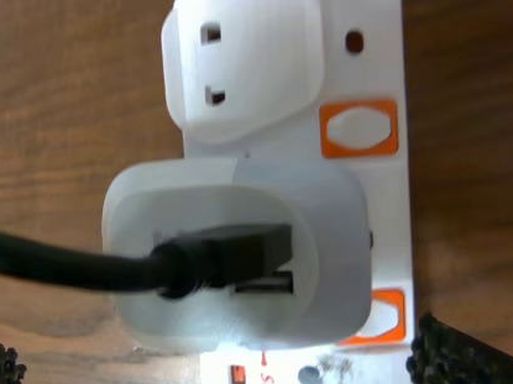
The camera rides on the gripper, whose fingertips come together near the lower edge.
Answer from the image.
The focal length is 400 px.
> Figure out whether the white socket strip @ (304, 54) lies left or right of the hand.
Right.
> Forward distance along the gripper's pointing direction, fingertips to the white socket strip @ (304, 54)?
44 millimetres.
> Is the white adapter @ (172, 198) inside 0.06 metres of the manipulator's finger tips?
Yes.
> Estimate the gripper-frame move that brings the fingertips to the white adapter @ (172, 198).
Left 6 millimetres, up 37 millimetres, forward 15 millimetres.
